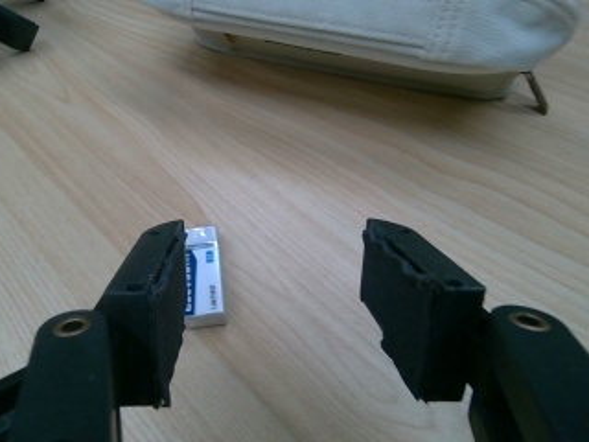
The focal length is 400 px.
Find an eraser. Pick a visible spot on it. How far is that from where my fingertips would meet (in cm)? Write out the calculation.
Where the fingertips would meet: pixel (273, 244), depth ≈ 11.2 cm
Eraser: pixel (207, 314), depth ≈ 15.3 cm
Forward = object depth − fingertip depth = 15.3 − 11.2 = 4.1 cm
Right of the fingertips ≈ -2.2 cm
Down from the fingertips ≈ 2.9 cm
Distance = √(forward² + right² + down²) = √(4.1² + (-2.2)² + 2.9²) = 5.5 cm
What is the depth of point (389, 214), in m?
0.19
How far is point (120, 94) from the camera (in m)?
0.26
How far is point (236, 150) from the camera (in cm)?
22.3
